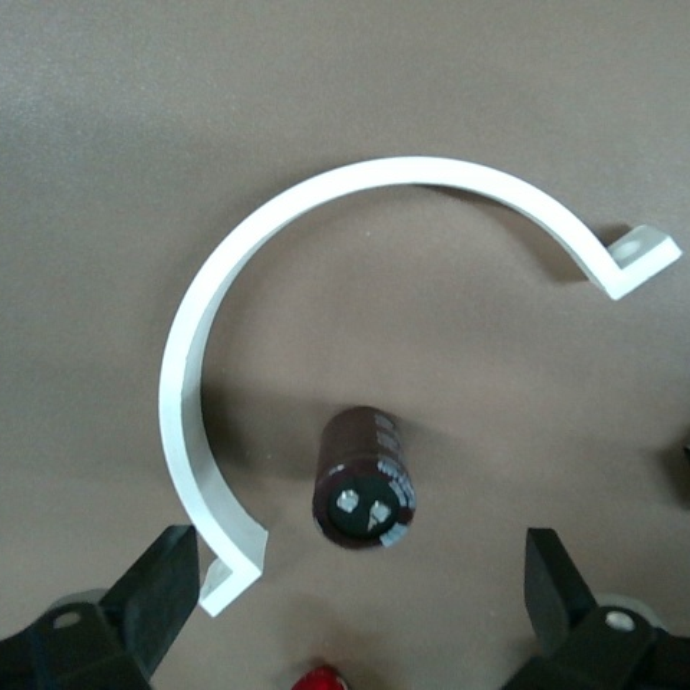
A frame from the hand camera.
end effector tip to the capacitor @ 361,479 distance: 28 millimeters
